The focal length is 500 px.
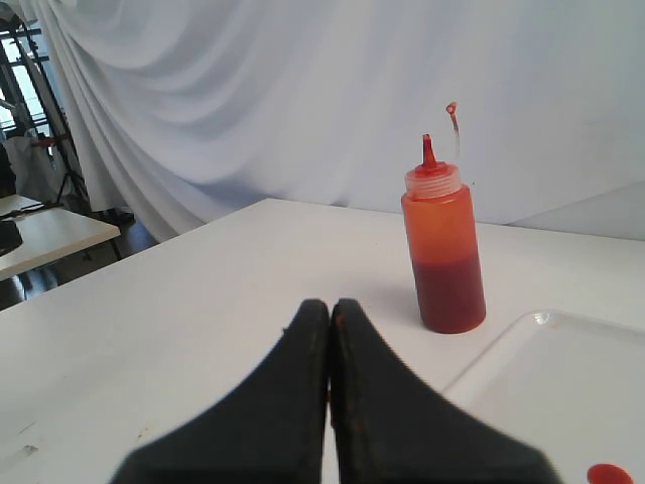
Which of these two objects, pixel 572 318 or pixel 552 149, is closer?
pixel 572 318

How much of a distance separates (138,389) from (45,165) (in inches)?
114.38

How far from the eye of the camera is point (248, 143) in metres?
1.070

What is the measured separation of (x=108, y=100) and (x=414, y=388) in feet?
5.080

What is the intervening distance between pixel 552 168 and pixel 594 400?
342mm

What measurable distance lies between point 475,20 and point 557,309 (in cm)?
37.2

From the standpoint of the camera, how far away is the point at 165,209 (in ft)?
4.793

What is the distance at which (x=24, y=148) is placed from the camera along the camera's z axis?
293.2 centimetres

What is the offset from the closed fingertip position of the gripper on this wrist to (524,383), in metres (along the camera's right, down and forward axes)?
(0.172, 0.107, 0.310)

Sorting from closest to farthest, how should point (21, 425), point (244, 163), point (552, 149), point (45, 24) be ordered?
point (21, 425) → point (552, 149) → point (244, 163) → point (45, 24)

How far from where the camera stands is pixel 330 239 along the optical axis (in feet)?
2.762

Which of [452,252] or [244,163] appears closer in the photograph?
[452,252]

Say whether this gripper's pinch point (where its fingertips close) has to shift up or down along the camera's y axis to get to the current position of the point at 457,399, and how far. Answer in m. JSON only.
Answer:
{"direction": "down", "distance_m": 0.118}

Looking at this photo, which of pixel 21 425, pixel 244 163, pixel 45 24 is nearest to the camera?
pixel 21 425

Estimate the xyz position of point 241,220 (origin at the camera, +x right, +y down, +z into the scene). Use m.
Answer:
(-0.171, 0.000, 1.053)

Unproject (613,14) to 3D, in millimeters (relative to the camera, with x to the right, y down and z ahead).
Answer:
(311, -220, 535)

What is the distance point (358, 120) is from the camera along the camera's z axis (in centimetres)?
84.3

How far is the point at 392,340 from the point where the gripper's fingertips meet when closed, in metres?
0.428

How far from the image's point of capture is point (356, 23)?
2.516 feet

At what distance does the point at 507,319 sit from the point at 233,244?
0.539 meters

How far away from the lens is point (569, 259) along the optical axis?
24.00 inches

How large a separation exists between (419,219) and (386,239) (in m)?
0.311

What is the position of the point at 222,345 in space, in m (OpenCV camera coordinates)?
(-0.119, 0.149, 0.595)

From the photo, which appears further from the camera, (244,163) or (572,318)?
(244,163)

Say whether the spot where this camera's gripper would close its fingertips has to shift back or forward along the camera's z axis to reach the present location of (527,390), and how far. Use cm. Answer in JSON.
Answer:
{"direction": "forward", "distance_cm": 30.2}

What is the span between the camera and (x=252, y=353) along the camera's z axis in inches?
22.22

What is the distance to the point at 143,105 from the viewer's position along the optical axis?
130.3 centimetres
